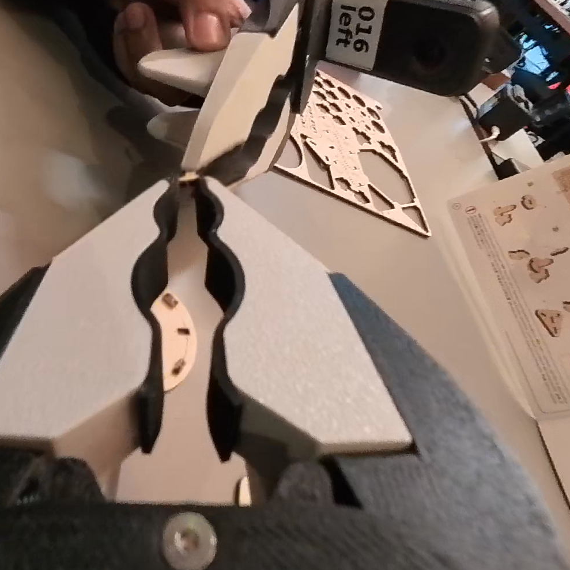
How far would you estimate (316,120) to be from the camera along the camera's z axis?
398 millimetres

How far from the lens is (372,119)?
473 millimetres

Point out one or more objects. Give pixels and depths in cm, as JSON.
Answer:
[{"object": "punched-out wooden sheet", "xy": [349, 147], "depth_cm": 40.6}]

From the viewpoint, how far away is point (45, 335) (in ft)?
0.24

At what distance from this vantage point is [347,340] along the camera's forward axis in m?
0.09

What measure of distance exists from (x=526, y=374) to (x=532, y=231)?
0.354 ft

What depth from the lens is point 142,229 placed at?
3.99 inches

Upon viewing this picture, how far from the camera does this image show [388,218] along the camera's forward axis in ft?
1.25

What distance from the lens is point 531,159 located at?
29.77 inches

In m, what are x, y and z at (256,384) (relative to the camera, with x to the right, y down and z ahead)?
(-0.005, 0.015, 0.075)

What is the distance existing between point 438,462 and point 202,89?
0.15m

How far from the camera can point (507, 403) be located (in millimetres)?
354

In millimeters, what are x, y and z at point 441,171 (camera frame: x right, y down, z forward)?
(157, -122, 515)
